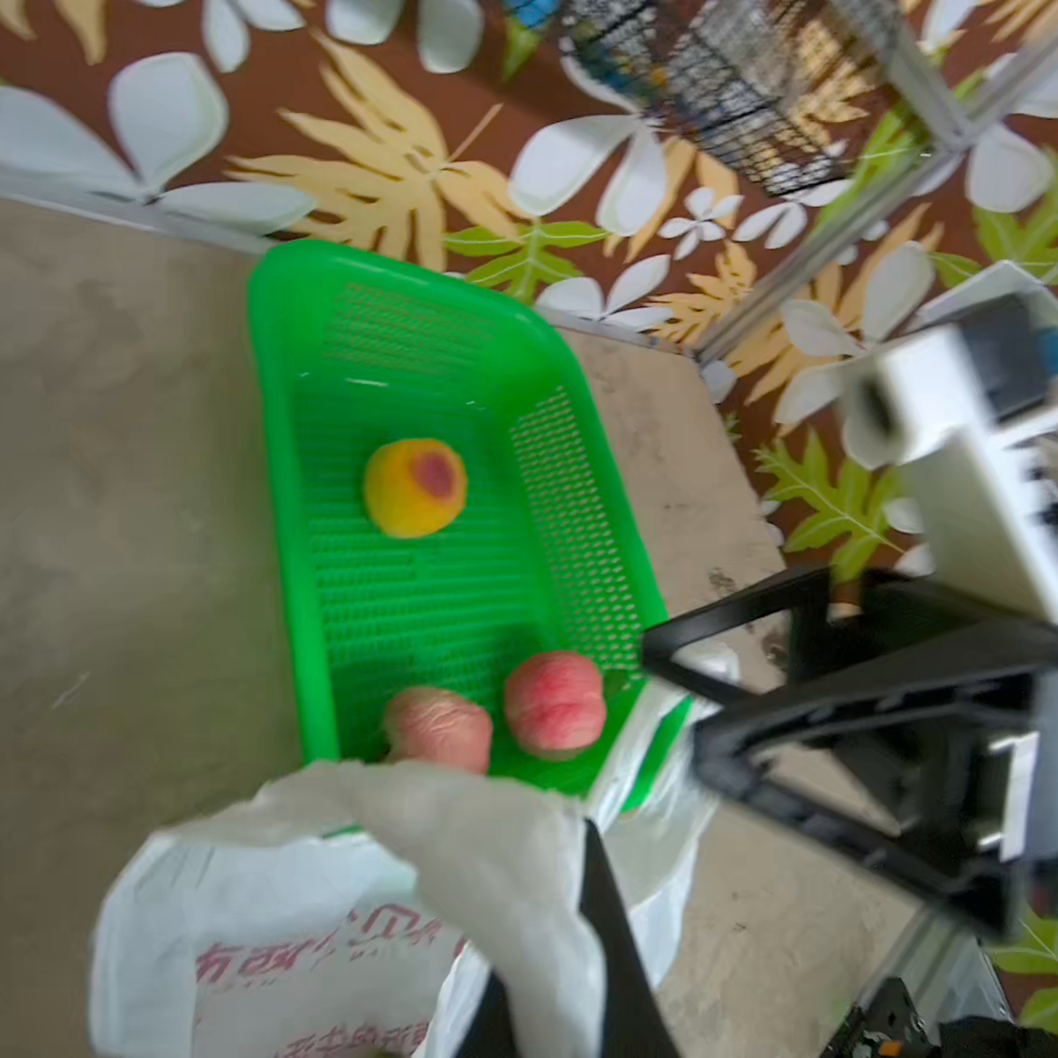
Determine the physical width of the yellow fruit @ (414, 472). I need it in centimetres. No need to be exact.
roughly 7 cm
